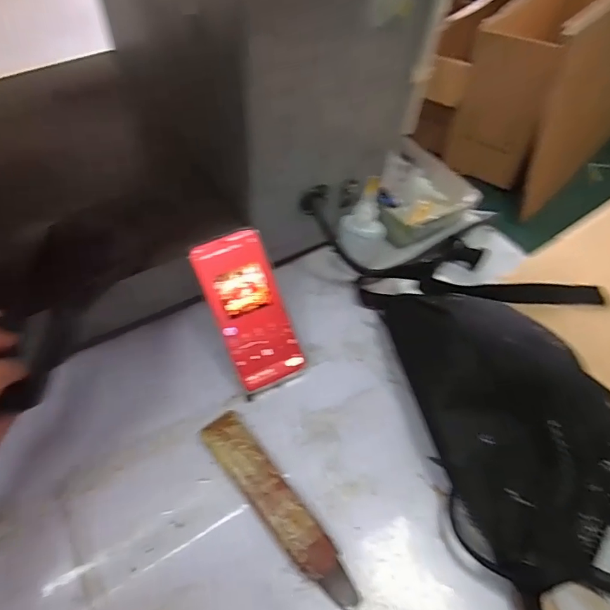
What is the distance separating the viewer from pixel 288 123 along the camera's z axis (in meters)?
0.41

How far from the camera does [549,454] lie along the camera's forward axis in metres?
0.37

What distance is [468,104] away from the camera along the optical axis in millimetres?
1823

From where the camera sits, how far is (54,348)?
345 mm

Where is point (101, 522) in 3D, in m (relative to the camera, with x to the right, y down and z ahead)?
(-0.185, 0.197, 0.376)

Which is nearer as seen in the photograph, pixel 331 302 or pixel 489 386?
pixel 489 386

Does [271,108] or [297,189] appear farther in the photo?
[297,189]

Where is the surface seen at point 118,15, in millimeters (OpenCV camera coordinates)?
(-296, -457, 670)

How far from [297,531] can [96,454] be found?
0.673 ft

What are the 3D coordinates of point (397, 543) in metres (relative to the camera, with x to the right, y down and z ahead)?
(0.075, 0.201, 0.384)

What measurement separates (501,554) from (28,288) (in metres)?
0.46

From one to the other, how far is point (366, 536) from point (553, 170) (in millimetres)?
1794

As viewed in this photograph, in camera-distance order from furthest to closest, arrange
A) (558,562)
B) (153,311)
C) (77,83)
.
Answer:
(77,83) → (153,311) → (558,562)

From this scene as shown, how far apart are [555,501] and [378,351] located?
196mm

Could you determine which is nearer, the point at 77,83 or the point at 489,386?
the point at 489,386

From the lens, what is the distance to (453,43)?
5.793 feet

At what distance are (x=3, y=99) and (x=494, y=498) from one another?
0.72 meters

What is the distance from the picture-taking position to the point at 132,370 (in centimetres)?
45.5

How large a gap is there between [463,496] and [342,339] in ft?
0.61

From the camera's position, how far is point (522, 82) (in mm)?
1595

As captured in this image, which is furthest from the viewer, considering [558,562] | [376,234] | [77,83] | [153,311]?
[77,83]

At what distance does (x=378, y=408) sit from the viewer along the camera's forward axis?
0.45 metres

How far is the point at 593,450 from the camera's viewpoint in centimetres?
36.8
